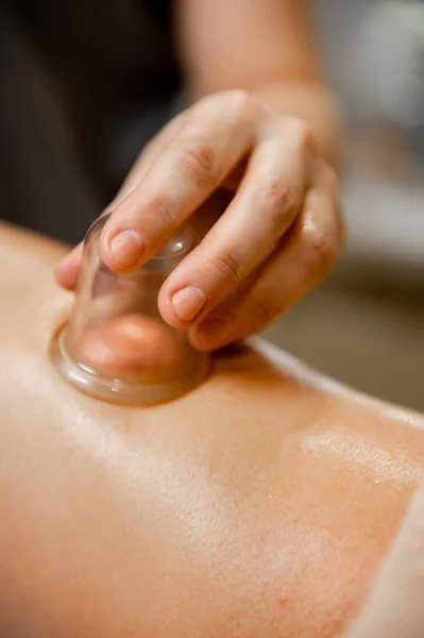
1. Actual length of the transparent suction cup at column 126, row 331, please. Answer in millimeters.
70mm
